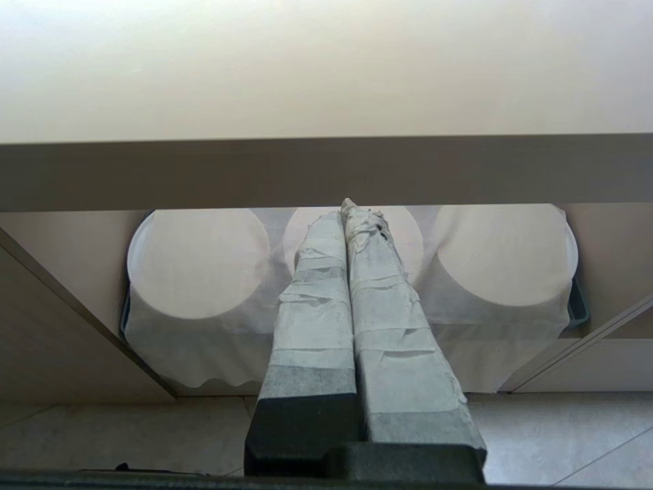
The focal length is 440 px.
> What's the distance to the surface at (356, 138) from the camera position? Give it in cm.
approximately 32.8 cm
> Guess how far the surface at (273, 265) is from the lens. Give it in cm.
approximately 75.1 cm
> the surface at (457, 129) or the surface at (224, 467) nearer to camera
the surface at (457, 129)
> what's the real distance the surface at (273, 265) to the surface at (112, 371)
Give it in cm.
approximately 39.1 cm
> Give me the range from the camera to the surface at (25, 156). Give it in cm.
approximately 32.7 cm
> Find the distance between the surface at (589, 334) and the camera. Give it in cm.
approximately 75.5 cm
